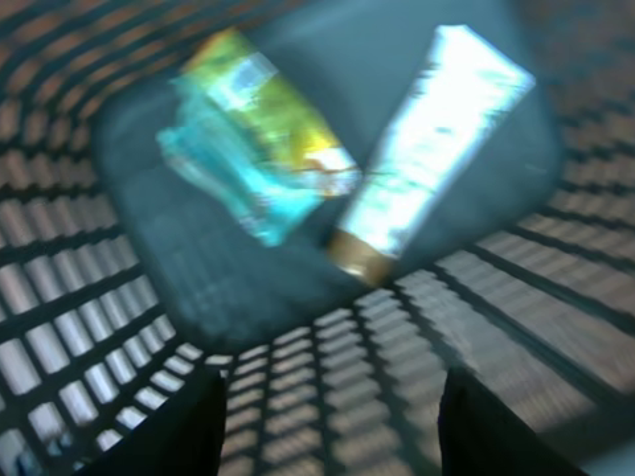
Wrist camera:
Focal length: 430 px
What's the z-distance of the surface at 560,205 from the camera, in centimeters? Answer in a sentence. Along the camera's viewing axis, the surface at 560,205 is 33.3 cm out.
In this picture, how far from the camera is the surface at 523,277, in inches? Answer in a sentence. Looking through the camera, the surface at 523,277 is about 10.5 in away.
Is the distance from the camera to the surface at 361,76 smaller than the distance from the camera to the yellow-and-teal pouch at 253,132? No.
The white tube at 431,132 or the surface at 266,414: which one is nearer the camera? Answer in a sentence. Of the white tube at 431,132 and the surface at 266,414, the lower depth value goes to the surface at 266,414.
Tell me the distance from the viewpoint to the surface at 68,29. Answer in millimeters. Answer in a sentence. In camera coordinates, the surface at 68,29 has a depth of 249 mm.
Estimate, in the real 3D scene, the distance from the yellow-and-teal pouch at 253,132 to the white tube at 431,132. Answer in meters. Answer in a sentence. Between the yellow-and-teal pouch at 253,132 and the white tube at 431,132, the distance is 0.136 m.
